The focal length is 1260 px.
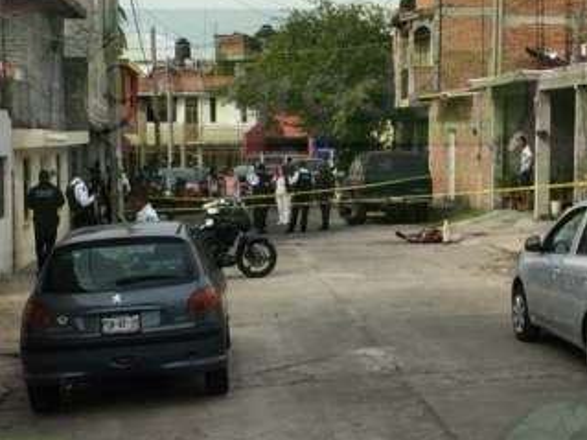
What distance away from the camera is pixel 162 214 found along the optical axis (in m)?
32.5

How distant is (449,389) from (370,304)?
6.51 metres

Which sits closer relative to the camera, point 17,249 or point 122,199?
point 17,249

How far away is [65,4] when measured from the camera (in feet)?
100

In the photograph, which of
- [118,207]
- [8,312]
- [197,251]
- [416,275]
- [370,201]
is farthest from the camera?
[370,201]

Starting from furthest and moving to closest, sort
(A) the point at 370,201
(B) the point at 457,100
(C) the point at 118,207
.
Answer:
(B) the point at 457,100 → (A) the point at 370,201 → (C) the point at 118,207

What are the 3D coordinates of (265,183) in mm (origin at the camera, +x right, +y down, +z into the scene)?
(-767, -1039, 35913)

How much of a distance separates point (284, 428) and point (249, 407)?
0.96 metres

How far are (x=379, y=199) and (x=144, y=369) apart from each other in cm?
2539

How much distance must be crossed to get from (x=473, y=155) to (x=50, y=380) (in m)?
32.6

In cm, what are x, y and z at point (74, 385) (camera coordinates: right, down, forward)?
(-193, 147, 1138)

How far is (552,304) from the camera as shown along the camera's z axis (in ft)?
39.7

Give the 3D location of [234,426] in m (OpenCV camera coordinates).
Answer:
(-0.45, 1.59, 9.78)

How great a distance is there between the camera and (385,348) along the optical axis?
1325cm

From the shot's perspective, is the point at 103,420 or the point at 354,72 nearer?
the point at 103,420

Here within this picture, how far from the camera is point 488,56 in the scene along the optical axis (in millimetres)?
51445

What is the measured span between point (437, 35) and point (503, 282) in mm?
32617

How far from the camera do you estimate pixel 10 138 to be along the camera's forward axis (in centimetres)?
2259

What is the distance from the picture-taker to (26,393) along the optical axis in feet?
38.9

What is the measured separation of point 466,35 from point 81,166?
21.1 metres

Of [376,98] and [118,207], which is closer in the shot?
[118,207]

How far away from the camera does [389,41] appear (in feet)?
213

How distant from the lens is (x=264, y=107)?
6602 cm
